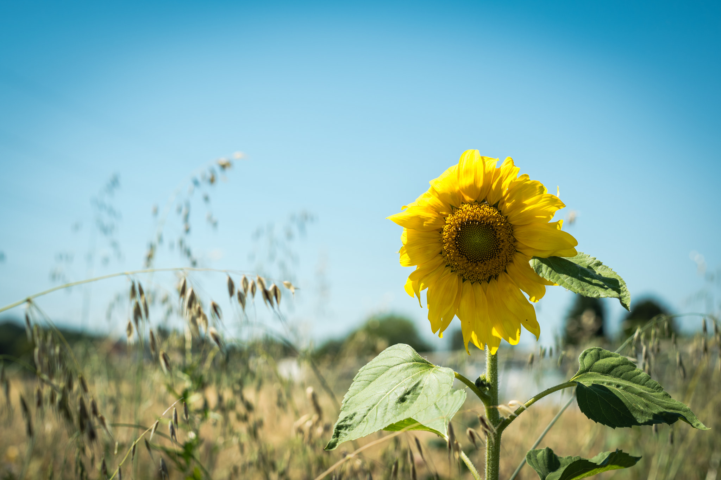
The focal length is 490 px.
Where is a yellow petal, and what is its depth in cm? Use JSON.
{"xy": [468, 313], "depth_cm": 41.2}
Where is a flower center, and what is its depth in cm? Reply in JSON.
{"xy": [477, 242], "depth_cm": 41.4}
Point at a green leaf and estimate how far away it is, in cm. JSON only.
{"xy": [624, 393], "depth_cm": 34.4}
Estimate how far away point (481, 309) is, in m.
0.414
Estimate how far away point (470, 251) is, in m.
0.416
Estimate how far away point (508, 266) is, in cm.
41.1
